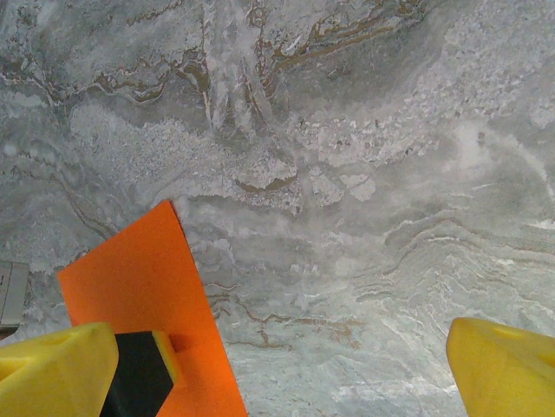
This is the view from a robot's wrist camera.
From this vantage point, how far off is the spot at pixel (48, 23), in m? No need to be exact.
0.29 meters

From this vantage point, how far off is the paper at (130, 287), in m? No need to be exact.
0.26 meters

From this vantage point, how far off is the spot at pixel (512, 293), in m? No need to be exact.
0.12 meters

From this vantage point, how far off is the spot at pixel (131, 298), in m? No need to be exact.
0.26 meters

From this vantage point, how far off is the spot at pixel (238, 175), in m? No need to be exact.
0.19 meters

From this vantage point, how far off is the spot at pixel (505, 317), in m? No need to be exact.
0.13 meters

